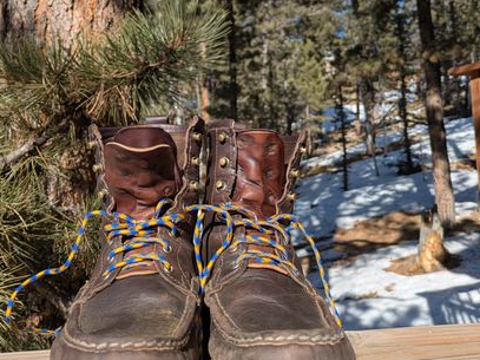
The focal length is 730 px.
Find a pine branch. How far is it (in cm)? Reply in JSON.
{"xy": [34, 143], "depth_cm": 88.6}
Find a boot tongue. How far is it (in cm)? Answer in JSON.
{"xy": [140, 170], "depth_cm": 73.5}
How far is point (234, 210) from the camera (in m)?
0.774
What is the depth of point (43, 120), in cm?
91.4
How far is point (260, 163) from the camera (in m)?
0.779
